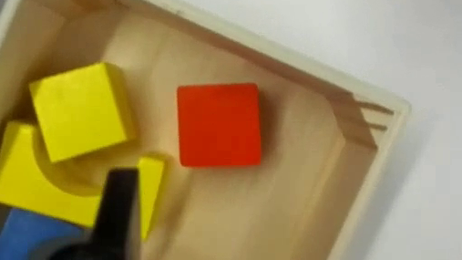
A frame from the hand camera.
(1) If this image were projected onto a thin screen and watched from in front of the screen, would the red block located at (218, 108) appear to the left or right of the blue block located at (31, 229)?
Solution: Right.
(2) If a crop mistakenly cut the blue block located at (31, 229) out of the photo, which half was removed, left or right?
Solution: Left.
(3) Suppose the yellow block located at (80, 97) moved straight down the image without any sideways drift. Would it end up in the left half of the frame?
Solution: Yes.
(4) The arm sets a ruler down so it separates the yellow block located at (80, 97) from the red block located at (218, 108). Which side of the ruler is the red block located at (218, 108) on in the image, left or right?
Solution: Right.
